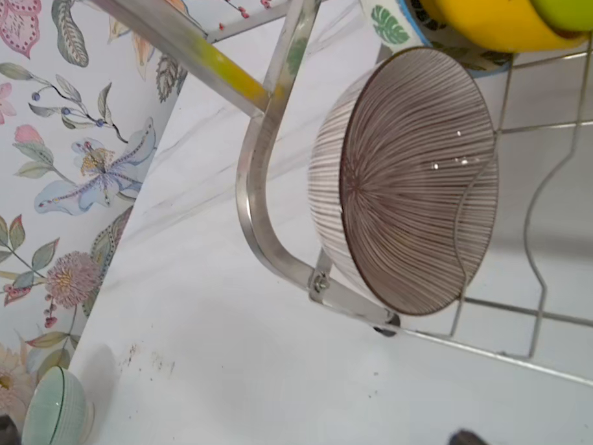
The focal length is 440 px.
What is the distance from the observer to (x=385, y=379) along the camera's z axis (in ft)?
0.98

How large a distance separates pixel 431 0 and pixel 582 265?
0.15m

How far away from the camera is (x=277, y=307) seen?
386 millimetres

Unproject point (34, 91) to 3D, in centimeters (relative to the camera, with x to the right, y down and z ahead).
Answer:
(-40.8, -19.1, 61.5)

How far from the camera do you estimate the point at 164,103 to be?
2.495 feet

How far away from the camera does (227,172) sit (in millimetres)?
517

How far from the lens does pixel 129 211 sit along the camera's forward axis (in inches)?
29.29

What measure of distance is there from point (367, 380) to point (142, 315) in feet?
1.10

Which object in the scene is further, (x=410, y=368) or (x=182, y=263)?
(x=182, y=263)

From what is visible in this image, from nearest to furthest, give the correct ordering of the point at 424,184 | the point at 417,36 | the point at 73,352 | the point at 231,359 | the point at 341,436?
the point at 417,36 < the point at 424,184 < the point at 341,436 < the point at 231,359 < the point at 73,352

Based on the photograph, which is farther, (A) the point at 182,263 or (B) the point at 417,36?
(A) the point at 182,263

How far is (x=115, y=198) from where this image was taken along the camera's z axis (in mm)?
723

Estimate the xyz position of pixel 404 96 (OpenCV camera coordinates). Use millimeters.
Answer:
(52, -60, 230)

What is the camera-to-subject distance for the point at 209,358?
0.42m

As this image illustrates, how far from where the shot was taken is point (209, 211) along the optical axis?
0.52 m

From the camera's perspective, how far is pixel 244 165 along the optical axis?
0.728 feet

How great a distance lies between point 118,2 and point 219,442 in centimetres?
33.6

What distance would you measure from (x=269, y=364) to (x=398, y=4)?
0.27 m

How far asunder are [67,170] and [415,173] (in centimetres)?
60.5

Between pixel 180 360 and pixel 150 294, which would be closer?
pixel 180 360

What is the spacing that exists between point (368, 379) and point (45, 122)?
1.978 ft

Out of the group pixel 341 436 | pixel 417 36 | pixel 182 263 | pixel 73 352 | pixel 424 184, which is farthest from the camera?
pixel 73 352

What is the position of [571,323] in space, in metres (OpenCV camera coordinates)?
(0.136, 0.047, 0.247)
